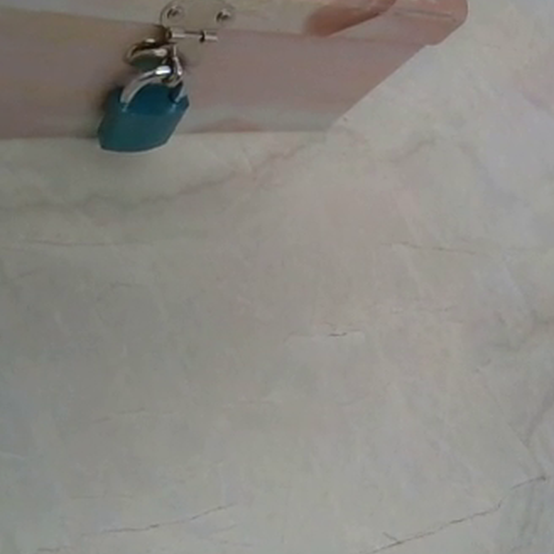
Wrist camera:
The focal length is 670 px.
In a 180-degree rotated copy of this photo, is the gripper to the left of the padlock at (144, 117)?
A: no B: yes
B
If you convert top-origin pixel y to y-up coordinates using y' = height - y, which has the smaller y', the padlock at (144, 117) or the metal hasp at (191, 14)?
A: the metal hasp B: the padlock
B
